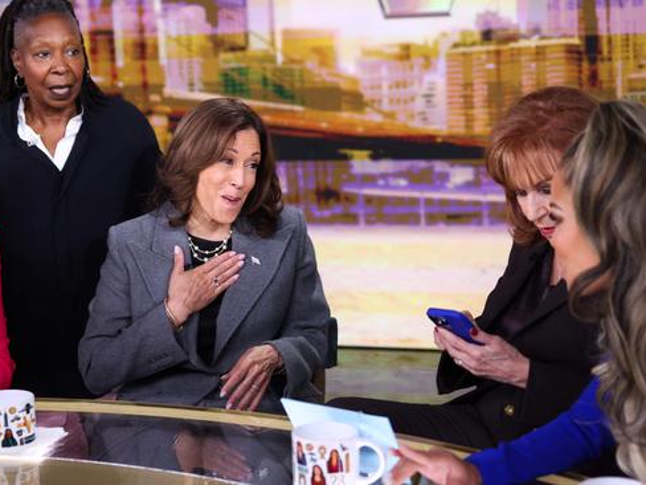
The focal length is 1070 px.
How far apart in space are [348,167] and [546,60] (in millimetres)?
1126

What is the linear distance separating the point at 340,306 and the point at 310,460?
4.20 metres

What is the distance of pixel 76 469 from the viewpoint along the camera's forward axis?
63.2 inches

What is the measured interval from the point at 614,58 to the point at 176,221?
133 inches

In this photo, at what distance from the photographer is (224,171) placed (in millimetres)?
2457

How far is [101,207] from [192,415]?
1.09 metres

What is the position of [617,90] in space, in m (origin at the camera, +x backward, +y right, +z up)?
(-5.28, 1.44, 0.74)

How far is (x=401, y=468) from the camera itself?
1.53m

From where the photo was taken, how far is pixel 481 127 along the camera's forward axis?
17.8ft

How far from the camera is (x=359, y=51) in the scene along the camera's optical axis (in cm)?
548

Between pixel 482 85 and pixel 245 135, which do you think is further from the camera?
pixel 482 85

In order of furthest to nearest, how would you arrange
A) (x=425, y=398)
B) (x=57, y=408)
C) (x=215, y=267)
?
1. (x=425, y=398)
2. (x=215, y=267)
3. (x=57, y=408)

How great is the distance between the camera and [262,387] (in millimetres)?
2364

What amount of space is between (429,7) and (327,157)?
917 millimetres

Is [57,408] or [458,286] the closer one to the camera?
[57,408]

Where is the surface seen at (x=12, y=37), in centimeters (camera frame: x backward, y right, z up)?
(-278, -82, 54)

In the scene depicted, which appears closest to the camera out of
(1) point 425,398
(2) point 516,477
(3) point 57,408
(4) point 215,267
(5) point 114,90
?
(2) point 516,477

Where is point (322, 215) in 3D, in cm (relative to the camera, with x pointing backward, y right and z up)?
(-564, 0, 14)

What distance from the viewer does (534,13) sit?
525 cm

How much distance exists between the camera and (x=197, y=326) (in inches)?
96.6

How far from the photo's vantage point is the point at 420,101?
550 cm

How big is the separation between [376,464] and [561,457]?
0.28m

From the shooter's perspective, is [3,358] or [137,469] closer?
[137,469]
